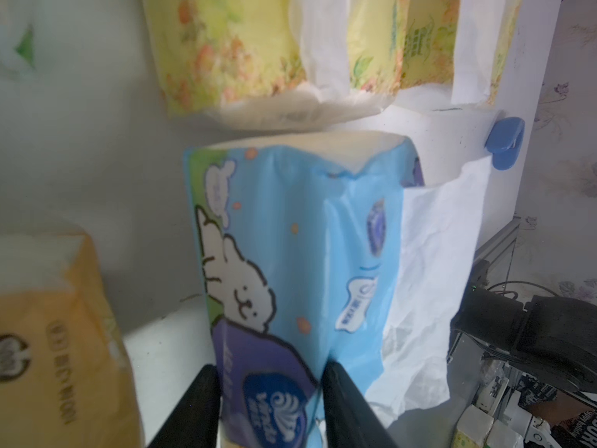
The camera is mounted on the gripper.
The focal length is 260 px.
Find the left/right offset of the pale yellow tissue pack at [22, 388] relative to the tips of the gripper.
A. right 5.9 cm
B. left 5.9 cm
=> B
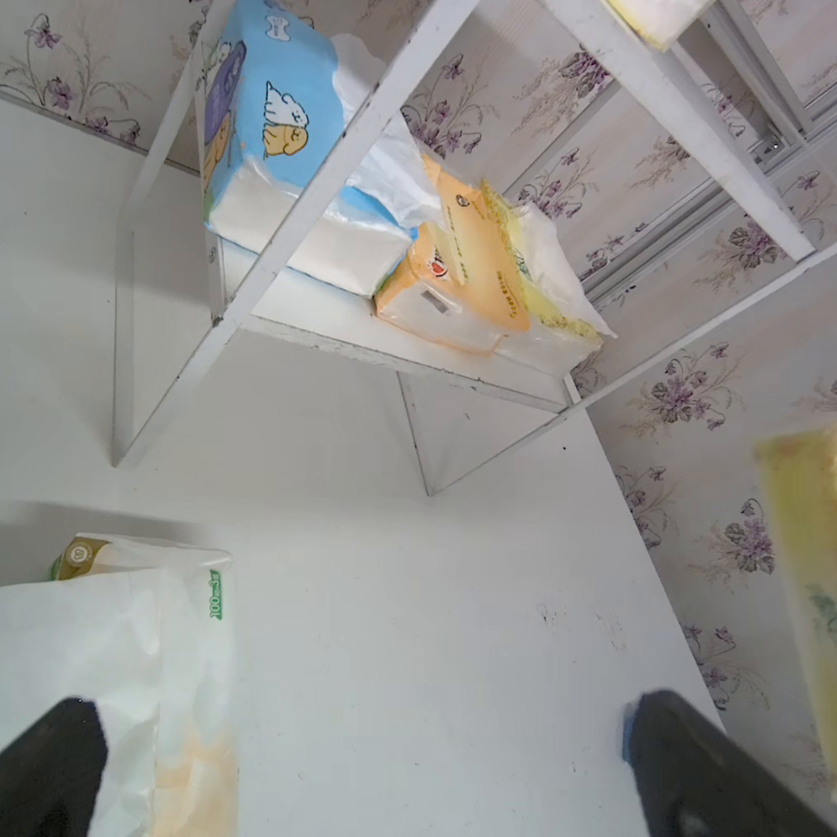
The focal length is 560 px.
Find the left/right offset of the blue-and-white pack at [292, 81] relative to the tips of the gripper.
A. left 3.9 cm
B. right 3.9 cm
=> A
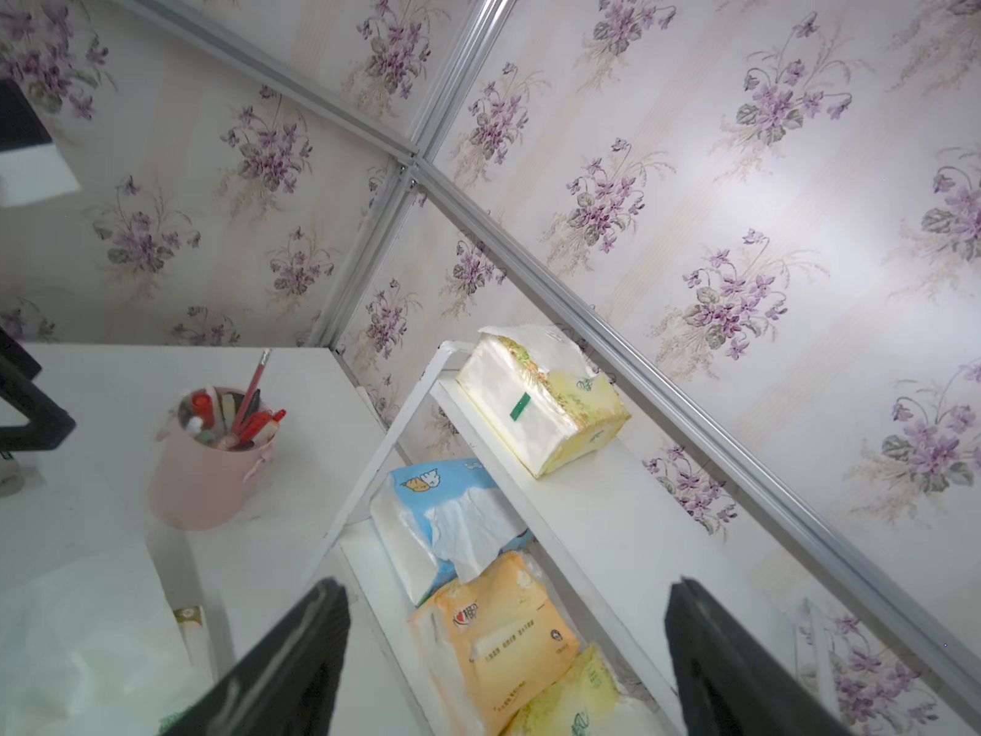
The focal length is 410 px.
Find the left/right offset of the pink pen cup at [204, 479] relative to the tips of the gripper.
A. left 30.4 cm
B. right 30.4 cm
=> A
